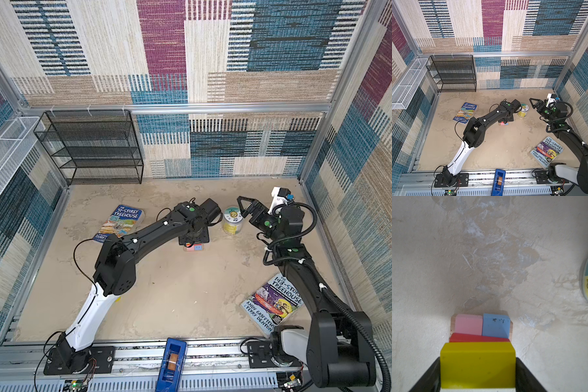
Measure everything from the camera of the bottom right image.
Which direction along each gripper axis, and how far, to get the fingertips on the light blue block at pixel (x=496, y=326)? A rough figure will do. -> Right by 2 cm, then up by 0 cm, then forward by 3 cm.
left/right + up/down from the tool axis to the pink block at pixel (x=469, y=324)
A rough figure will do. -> Left by 1 cm, then up by 1 cm.
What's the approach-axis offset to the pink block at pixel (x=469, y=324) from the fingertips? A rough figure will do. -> 3 cm.
